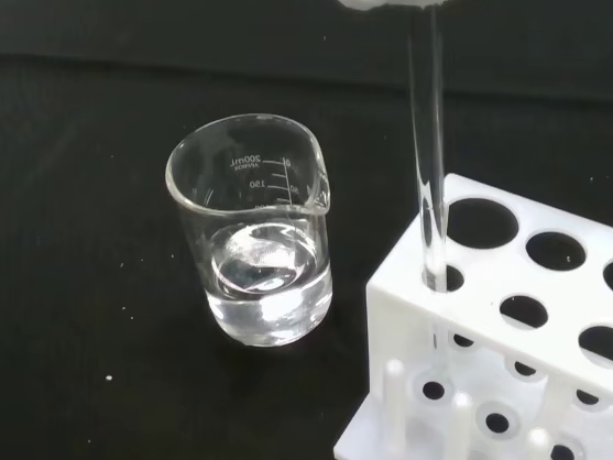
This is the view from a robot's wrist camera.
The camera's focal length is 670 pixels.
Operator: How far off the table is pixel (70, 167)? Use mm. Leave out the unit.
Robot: 0
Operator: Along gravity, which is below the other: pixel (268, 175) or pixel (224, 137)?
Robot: pixel (268, 175)
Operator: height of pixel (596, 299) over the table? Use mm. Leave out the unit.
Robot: 89
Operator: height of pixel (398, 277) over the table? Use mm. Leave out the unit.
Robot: 90
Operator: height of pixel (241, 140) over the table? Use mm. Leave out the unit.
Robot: 87
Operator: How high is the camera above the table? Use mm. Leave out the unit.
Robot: 287
